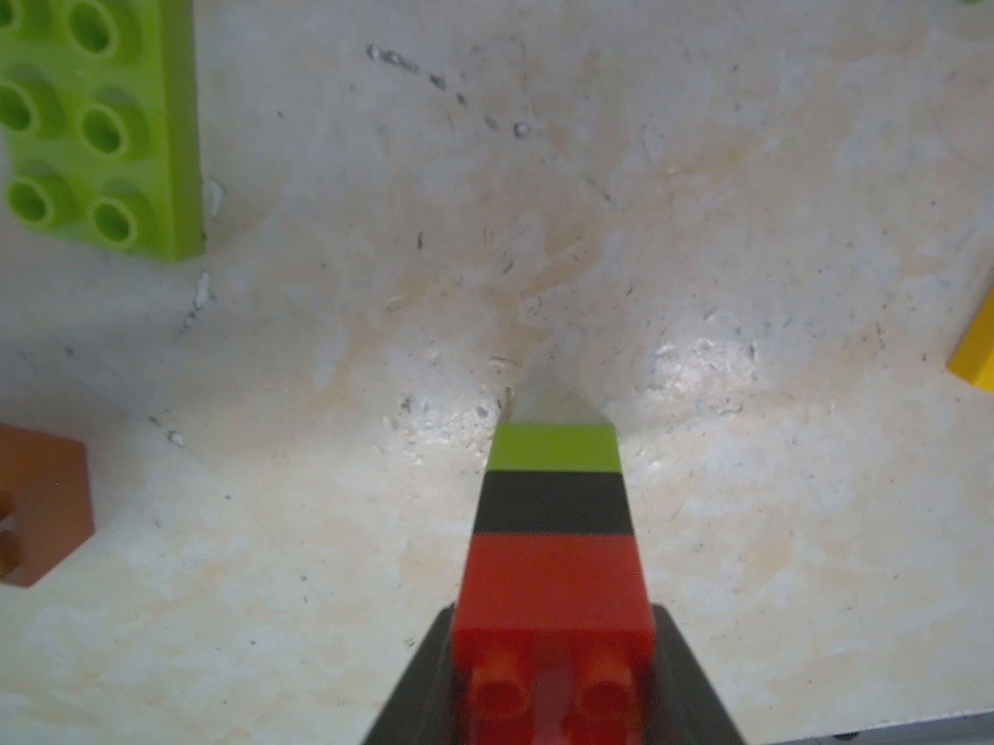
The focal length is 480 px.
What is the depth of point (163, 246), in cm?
9.8
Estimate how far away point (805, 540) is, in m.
0.136
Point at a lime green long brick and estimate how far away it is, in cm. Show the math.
Position in the image: (530, 446)
Edges: (491, 446), (617, 449)
Size in the image = sqrt((617 - 491)^2 + (449 - 446)^2) = 126 px
True size: about 2.9 cm
Depth = focal length * true size / size in the image = 480 * 2.9 / 126 = 11.0 cm
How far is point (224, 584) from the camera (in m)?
0.144
